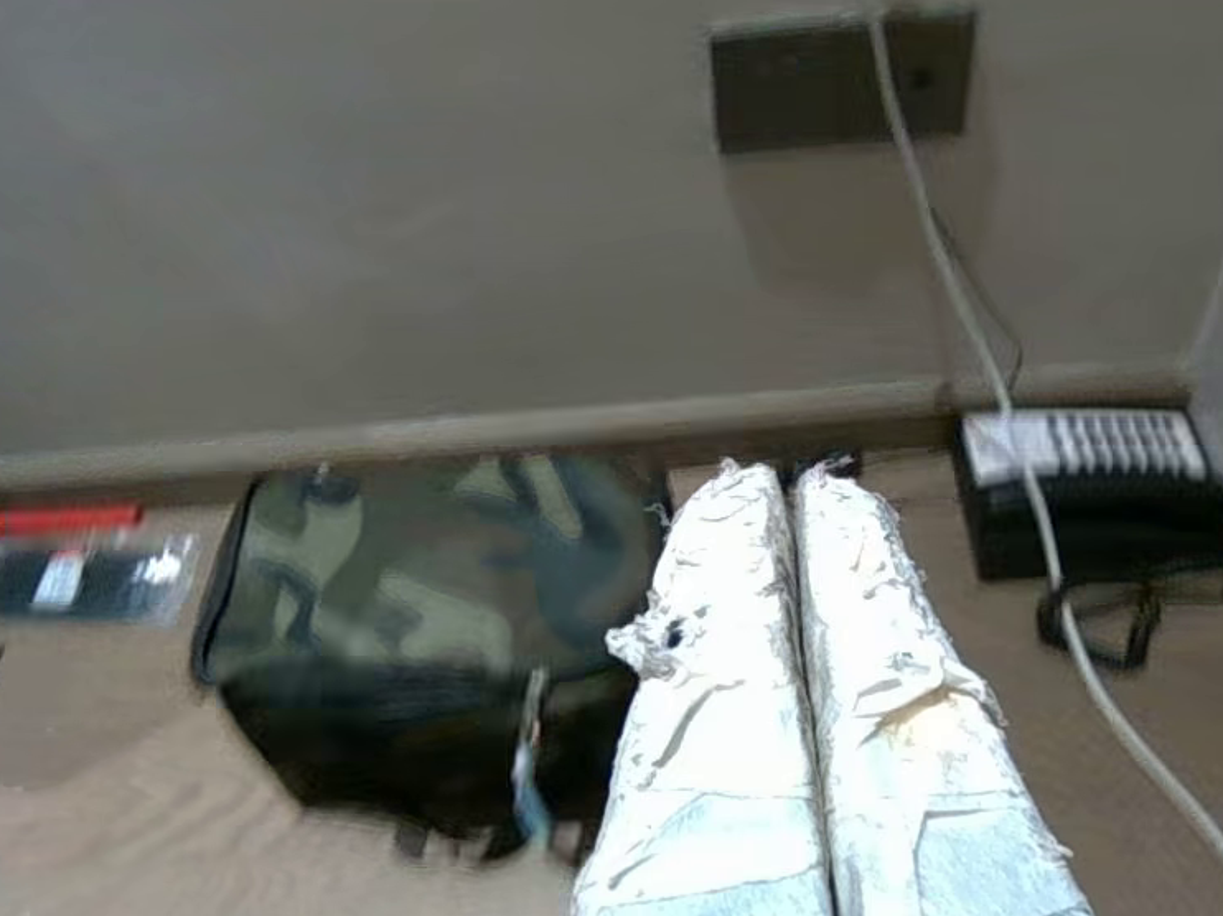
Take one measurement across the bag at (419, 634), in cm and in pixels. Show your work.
Real size ≈ 25.3 cm
Endpoints: (388, 811), (450, 464)
Apparent size = sqrt((450 - 388)^2 + (811 - 464)^2) = 352 px
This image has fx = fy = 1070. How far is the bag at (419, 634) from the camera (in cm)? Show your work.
Distance = focal length * real size / apparent size = 1070 * 25.3 / 352 = 76.9 cm
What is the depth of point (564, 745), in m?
0.699
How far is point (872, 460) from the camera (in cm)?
97.4
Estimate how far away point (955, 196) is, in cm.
78.7
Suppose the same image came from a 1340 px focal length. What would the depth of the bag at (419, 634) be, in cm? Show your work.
Distance = focal length * real size / apparent size = 1340 * 25.3 / 352 = 96.3 cm
